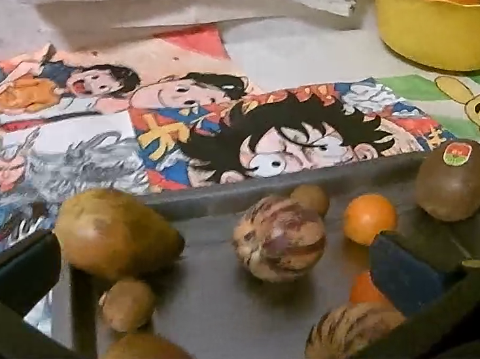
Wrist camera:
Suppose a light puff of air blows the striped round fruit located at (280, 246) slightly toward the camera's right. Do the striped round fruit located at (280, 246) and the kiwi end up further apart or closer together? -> closer together
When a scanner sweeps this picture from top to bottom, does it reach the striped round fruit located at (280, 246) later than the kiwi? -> yes
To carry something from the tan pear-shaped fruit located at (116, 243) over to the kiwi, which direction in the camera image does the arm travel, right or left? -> right
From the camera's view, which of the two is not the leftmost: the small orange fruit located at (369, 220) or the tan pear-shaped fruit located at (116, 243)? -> the small orange fruit
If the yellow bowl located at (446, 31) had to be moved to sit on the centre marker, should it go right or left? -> left
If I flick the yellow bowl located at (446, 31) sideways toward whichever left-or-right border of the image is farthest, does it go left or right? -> left
